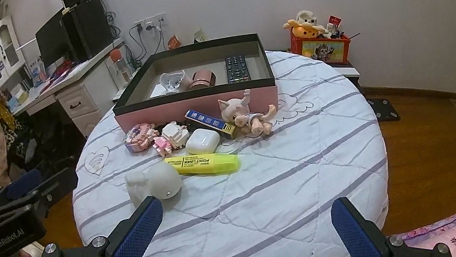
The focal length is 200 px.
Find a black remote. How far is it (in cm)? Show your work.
Location: (237, 71)
Edge pixels: (226, 70), (246, 67)
Apparent size = √((246 - 226)² + (70 - 67)²) = 20 px
Actual size ≈ 4.1 cm
Distance from the camera = focal length × actual size / apparent size = 200 × 4.1 / 20 = 41.0 cm
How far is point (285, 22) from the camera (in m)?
1.089
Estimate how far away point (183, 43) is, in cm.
118.8
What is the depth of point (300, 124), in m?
0.285
